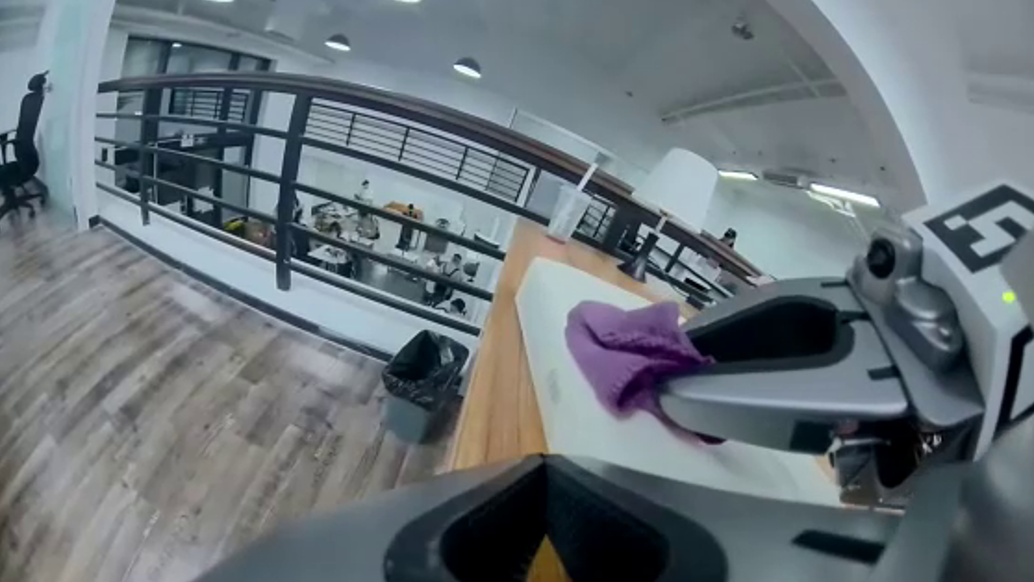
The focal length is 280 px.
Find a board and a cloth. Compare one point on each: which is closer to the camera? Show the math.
Board: at (554, 364), depth ≈ 19.7 cm
Cloth: at (627, 356), depth ≈ 12.7 cm
Comparison: 12.7 < 19.7
Answer: cloth
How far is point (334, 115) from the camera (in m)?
4.409
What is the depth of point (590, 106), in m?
4.785
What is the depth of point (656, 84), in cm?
383.8
